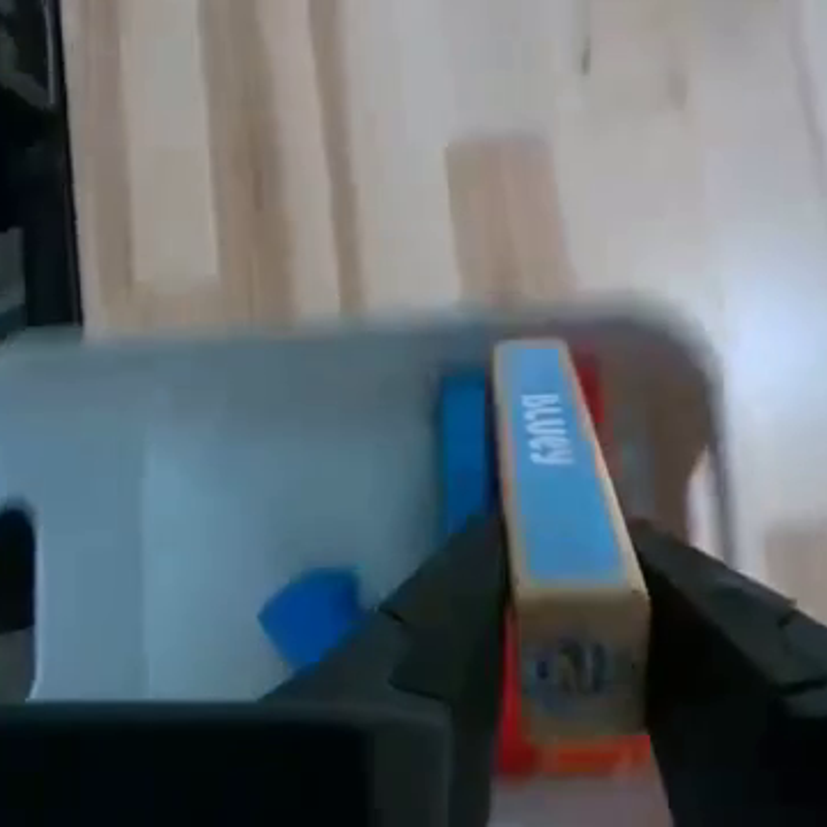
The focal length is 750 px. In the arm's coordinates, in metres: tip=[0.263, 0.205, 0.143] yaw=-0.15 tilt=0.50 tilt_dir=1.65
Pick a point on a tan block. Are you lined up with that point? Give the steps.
Tan block: pixel (568, 552)
Going straight down, the gripper lands at: (571, 539)
Offset right in the picture ≈ 0.001 m
Offset up in the picture ≈ -0.001 m
Picture right, in the arm's axes = (cos(yaw), sin(yaw)) = (cos(-0.15), sin(-0.15)) = (0.989, -0.149)
Picture up, in the arm's axes = (-sin(yaw), cos(yaw)) = (0.149, 0.989)
Move = offset right · picture right + offset up · picture up = 0.001 · (0.989, -0.149) + (-0.001) · (0.149, 0.989) = (0.001, -0.001) m
Goal = tip + move = (0.263, 0.205) + (0.001, -0.001) = (0.264, 0.204) m
Length of the move = √(0.001² + (-0.001)²) = 0.001 m
Lined up (within 0.02 m)? 0.001 < 0.02, so yes
